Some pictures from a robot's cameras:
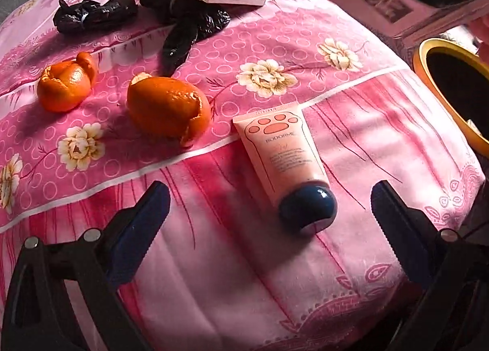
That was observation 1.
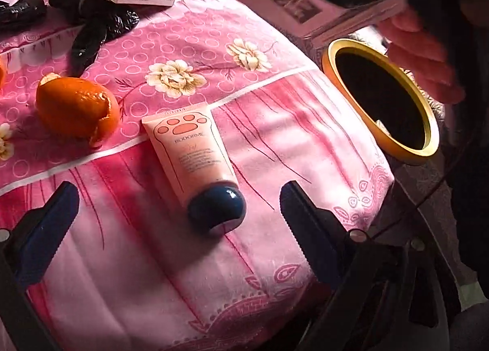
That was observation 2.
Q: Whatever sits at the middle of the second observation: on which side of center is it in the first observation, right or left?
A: right
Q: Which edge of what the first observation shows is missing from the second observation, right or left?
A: left
